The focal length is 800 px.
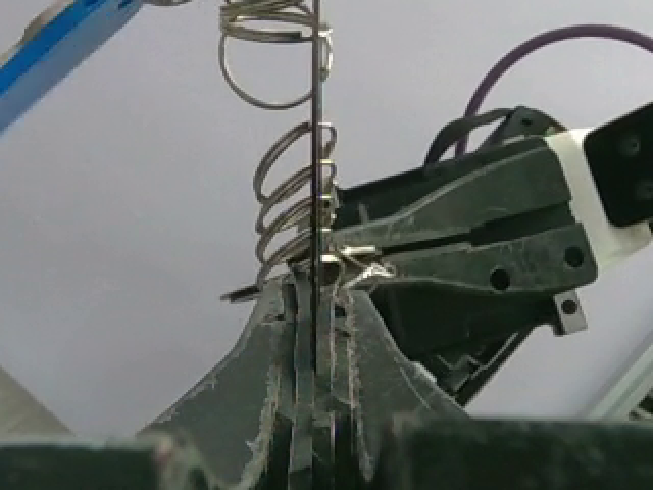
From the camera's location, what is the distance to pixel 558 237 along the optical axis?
28.9cm

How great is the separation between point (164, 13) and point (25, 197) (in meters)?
0.247

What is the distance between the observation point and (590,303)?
86.0 cm

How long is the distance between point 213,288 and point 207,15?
0.964ft

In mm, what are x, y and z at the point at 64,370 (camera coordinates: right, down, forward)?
(-279, 133, 862)

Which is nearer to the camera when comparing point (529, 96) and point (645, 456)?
point (645, 456)

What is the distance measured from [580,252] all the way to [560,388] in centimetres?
60.9

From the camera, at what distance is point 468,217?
0.279 m

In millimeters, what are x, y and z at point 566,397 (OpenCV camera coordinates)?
(257, 162, 861)

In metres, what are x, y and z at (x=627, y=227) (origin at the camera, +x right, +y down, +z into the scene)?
(0.118, -0.007, 0.313)

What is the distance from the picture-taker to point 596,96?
2.803 feet

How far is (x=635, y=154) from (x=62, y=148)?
689mm

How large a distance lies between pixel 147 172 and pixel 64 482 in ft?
2.787

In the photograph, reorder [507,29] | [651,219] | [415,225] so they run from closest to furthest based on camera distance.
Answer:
[415,225]
[651,219]
[507,29]

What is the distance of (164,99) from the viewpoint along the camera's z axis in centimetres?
85.8

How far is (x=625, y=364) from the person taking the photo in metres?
0.859

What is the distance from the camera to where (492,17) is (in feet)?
2.797

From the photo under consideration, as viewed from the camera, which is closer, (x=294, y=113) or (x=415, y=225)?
(x=415, y=225)

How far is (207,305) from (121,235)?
4.65 inches

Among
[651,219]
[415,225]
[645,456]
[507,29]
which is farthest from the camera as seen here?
[507,29]

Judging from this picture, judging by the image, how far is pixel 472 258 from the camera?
273 mm

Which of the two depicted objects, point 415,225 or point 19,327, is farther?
point 19,327

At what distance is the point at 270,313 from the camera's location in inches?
4.90
